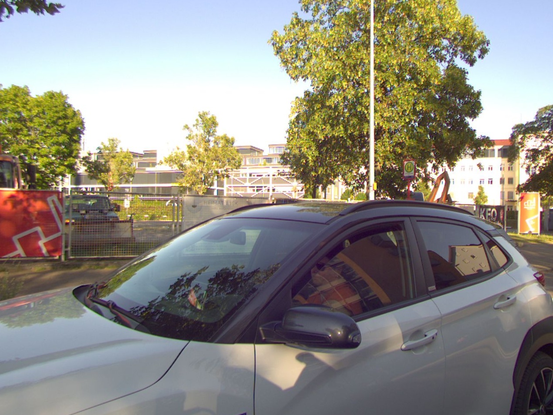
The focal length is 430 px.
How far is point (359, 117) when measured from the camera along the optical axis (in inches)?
665

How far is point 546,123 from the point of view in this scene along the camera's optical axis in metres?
39.0

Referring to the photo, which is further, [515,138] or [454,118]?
[515,138]

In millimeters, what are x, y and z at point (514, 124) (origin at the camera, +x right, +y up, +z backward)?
(22119, 7444, -40298)

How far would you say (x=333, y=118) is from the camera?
19.0 metres

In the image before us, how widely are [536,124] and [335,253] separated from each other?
42.6 metres

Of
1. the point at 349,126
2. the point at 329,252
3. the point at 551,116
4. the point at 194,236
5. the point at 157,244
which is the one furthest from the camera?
the point at 551,116

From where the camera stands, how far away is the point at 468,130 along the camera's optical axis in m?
16.5

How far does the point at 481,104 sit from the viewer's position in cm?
1523

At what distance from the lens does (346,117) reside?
16586mm

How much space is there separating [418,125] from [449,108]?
1551 millimetres

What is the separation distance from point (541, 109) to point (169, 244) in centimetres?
4519

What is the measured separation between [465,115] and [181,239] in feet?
55.1

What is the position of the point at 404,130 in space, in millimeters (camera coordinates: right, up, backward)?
(4422, 2541, -14916)

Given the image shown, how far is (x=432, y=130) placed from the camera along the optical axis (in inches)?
694

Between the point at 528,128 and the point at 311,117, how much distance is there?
32.5 meters

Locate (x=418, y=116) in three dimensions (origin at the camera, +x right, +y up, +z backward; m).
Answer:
(5.06, 3.13, -15.50)

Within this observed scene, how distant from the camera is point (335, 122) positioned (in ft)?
53.7

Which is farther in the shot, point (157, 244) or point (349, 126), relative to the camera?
point (349, 126)

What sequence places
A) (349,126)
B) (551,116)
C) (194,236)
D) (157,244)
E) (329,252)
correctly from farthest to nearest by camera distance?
1. (551,116)
2. (349,126)
3. (329,252)
4. (157,244)
5. (194,236)

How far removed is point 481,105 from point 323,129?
218 inches

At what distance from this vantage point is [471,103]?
50.2ft

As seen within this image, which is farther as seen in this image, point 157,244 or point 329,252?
point 329,252
